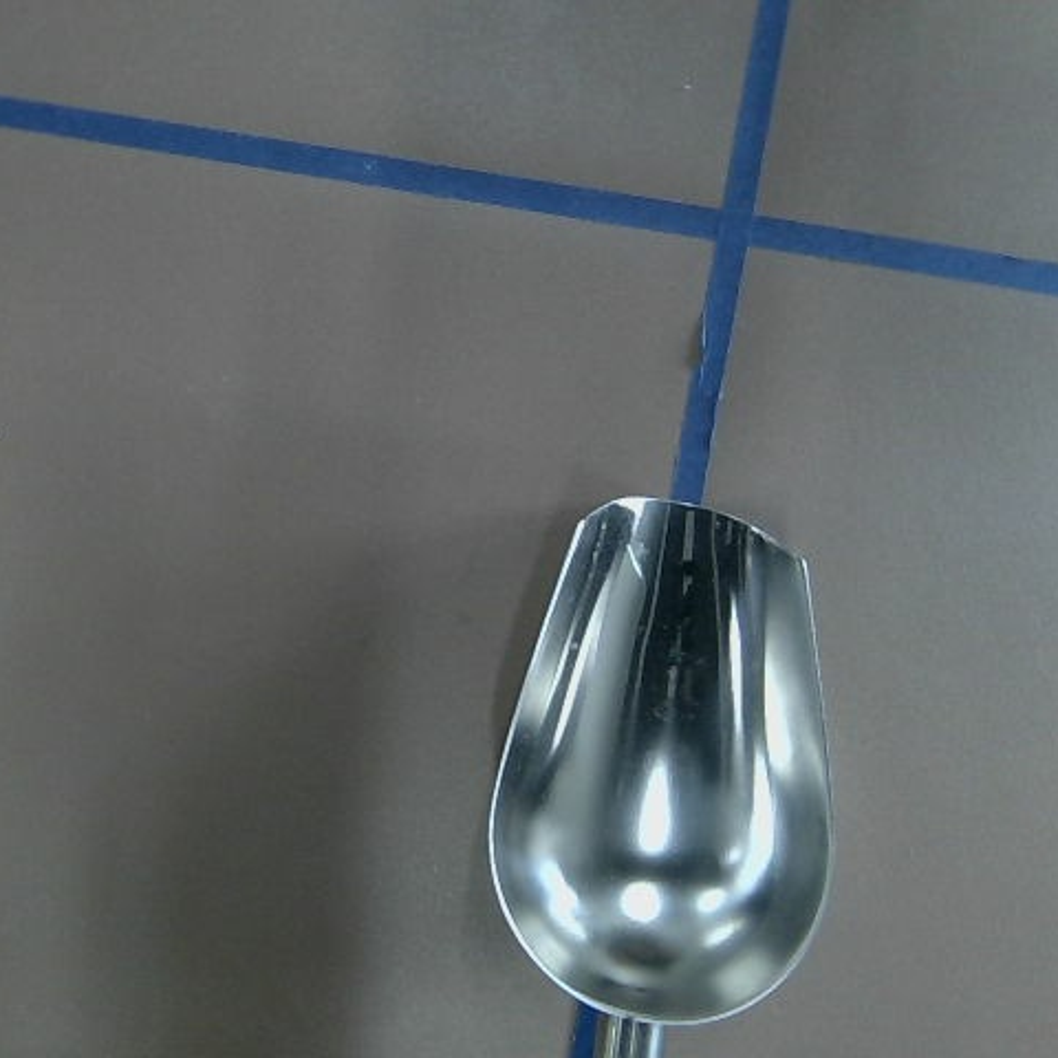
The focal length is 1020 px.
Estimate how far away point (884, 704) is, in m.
0.32
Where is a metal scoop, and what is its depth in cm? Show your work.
Location: (660, 821)
Opposite edges: (499, 778), (827, 778)
Size in pixels = 827 − 499 = 328 px
Physical size ≈ 9.7 cm
Depth = focal length × physical size / size in pixels = 1020 × 9.7 / 328 = 30.2 cm
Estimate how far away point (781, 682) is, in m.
0.30
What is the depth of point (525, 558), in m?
0.33
